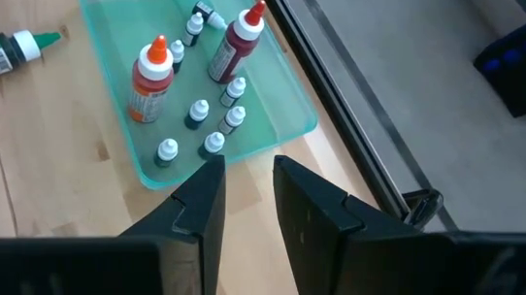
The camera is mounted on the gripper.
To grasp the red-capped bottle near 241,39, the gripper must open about 0.032 m.
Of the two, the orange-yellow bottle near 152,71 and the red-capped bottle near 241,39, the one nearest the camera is the orange-yellow bottle.
